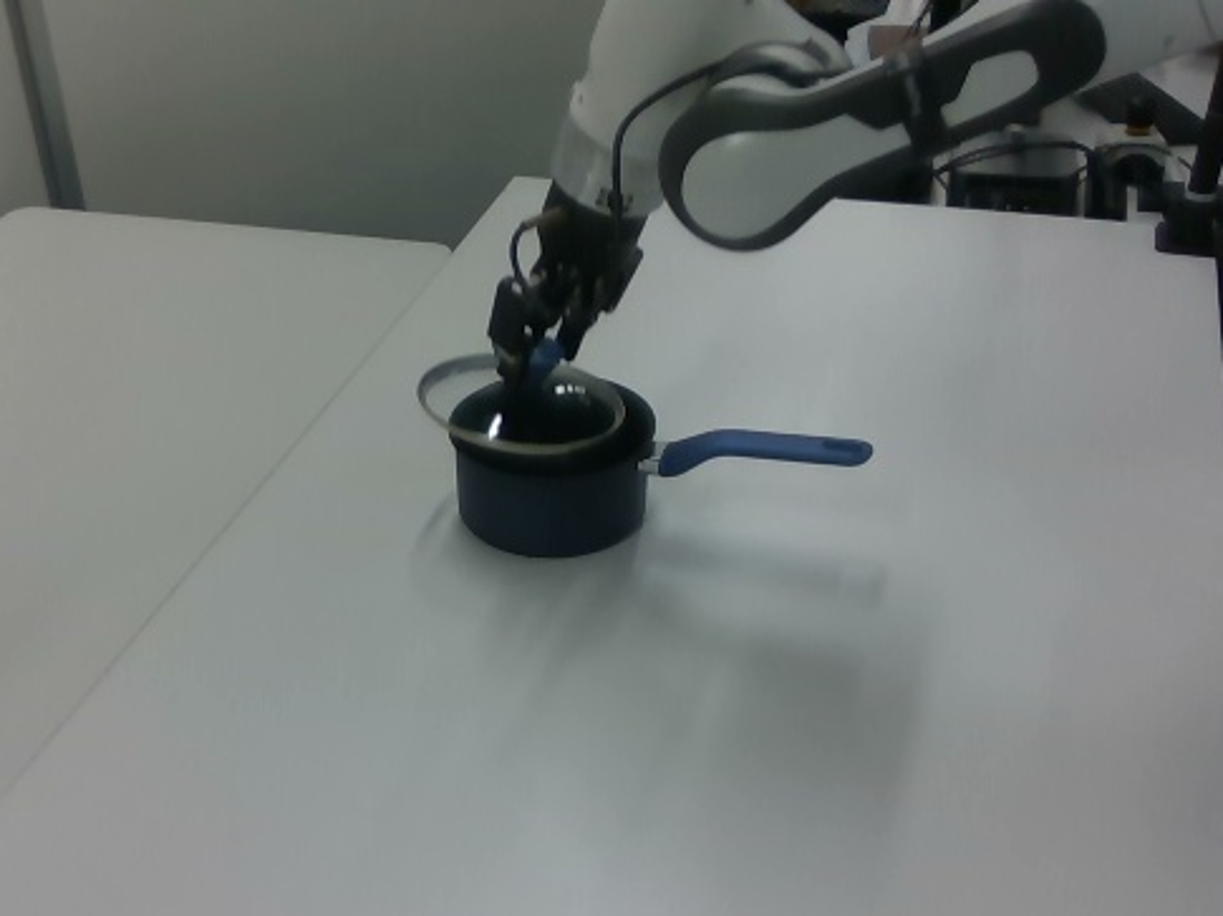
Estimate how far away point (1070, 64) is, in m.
0.852
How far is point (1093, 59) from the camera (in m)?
0.851
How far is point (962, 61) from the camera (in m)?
0.863
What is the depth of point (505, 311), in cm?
114.1
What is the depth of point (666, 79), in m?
0.996
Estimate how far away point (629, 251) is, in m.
1.121
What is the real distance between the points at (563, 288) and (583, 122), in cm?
14.0
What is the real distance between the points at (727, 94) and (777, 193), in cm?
6.9
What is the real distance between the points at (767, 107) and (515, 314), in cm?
26.9
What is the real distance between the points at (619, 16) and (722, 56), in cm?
7.2
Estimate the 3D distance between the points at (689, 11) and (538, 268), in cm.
22.9
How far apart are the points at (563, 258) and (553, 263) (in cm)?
1.0
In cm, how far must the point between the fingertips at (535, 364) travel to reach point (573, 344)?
3.5
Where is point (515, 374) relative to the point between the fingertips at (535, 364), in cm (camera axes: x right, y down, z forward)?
-1.8, 1.2, -3.1
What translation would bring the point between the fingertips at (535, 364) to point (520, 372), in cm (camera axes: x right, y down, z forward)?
-1.4, 1.1, -3.5
